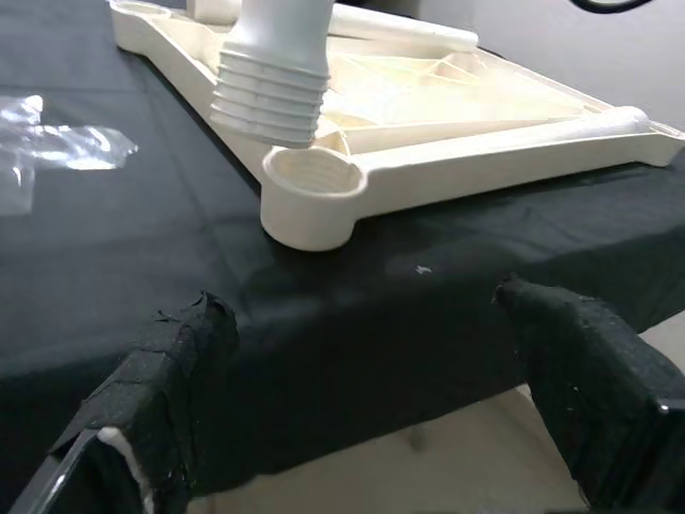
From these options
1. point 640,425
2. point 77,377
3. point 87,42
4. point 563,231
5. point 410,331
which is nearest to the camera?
point 640,425

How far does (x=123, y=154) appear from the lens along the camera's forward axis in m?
0.254

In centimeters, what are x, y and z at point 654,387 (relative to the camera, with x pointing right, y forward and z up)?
(4.4, 6.1, -1.8)

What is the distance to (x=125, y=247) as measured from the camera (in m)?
0.195

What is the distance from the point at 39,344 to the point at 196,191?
114mm

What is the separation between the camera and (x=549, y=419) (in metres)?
0.084

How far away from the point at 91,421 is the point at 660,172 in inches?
19.74

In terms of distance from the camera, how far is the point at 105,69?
1.138 ft

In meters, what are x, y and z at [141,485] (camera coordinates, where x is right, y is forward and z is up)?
(-0.030, 0.065, -0.034)

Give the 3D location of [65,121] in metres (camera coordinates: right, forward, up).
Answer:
(-0.173, 0.269, 0.084)

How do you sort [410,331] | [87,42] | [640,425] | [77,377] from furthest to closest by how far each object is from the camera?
[87,42] > [410,331] > [77,377] > [640,425]

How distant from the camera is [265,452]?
208mm

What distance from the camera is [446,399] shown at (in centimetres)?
26.7

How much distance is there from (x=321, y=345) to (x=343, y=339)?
1.1 cm

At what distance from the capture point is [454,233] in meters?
0.255

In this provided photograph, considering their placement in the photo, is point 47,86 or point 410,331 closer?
point 410,331

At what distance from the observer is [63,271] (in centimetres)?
17.8

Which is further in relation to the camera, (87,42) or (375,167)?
(87,42)

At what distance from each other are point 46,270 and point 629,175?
0.443 m

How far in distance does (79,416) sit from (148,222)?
165 millimetres

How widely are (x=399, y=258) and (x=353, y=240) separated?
0.088 ft

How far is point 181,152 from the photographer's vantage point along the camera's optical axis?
0.270m

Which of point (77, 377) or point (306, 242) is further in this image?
point (306, 242)
